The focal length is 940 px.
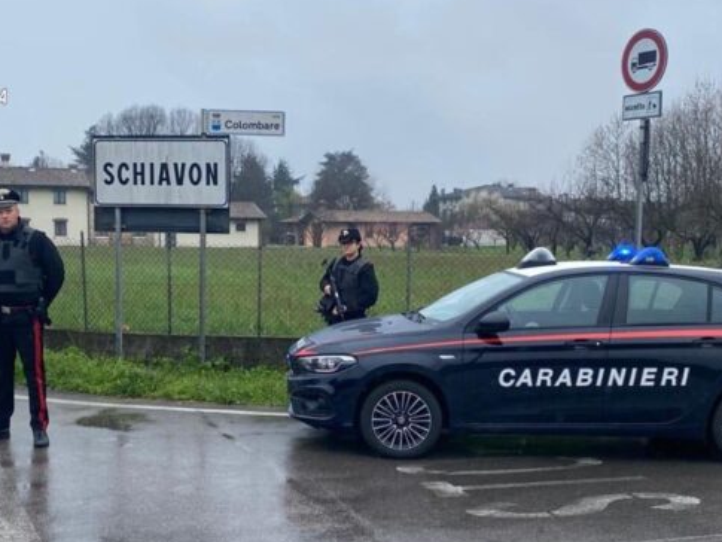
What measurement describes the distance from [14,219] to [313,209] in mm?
69143

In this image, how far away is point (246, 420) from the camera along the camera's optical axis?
8.61 metres

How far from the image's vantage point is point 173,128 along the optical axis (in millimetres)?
78529

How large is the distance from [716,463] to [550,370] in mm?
1518

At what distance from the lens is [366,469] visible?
6928mm

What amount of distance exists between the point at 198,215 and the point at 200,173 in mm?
508

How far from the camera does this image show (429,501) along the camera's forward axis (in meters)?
6.18

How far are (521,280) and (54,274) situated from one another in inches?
147

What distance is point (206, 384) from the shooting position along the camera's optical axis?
9899mm

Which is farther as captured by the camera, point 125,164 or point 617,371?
point 125,164

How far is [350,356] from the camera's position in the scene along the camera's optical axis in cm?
719

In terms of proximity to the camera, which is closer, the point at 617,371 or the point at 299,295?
the point at 617,371

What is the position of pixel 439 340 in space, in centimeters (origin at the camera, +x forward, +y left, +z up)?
(718, -60, -52)

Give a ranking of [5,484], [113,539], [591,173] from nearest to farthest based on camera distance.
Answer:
[113,539], [5,484], [591,173]

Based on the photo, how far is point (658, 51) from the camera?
9.12 meters

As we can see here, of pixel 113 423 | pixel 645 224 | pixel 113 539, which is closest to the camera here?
pixel 113 539

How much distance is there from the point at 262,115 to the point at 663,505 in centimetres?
619

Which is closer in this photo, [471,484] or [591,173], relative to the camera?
[471,484]

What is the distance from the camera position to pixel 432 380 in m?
7.18

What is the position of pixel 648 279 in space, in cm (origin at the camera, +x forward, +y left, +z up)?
(743, -224, -6)

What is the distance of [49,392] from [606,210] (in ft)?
70.0

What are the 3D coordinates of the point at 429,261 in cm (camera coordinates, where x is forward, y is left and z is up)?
(1510, -109, 15)

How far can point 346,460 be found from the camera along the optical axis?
7.17 metres
